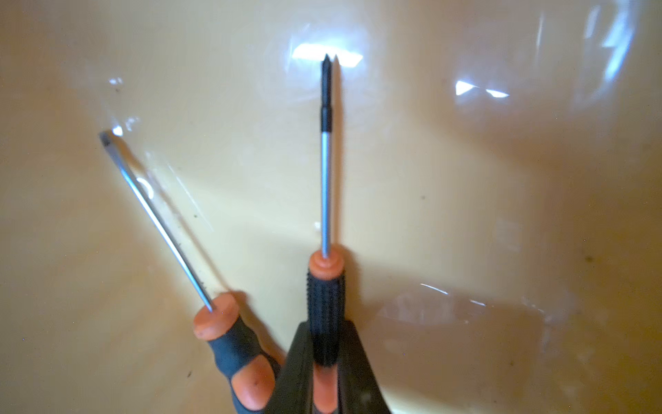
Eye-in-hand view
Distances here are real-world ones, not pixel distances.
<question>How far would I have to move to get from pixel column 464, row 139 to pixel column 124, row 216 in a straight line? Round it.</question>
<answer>It's about 12 centimetres.</answer>
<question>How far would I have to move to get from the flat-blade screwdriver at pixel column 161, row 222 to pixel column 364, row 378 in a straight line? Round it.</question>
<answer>It's about 9 centimetres.</answer>
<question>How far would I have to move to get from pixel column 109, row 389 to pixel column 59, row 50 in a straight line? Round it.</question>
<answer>It's about 11 centimetres.</answer>
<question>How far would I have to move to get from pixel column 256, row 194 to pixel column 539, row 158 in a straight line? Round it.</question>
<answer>It's about 8 centimetres.</answer>
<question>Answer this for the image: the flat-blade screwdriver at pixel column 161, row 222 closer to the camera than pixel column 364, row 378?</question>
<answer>no</answer>
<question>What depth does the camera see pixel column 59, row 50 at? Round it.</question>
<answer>Approximately 8 centimetres.</answer>
